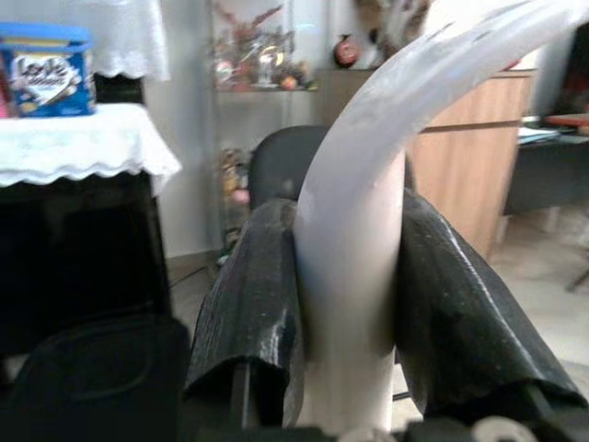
When point (388, 224) and point (77, 95) are compared by camera distance, the farther is point (77, 95).
The estimated distance from point (386, 215) to point (165, 164) is 804 mm.
Out of point (386, 215) and point (165, 164), closest to the camera is point (386, 215).
Of point (121, 18) and point (349, 327), the camera is closer to point (349, 327).
The distance between the lens and point (34, 137) is 712 mm.
The direct distance between point (388, 224) and point (121, 18) works out to 1070 mm.
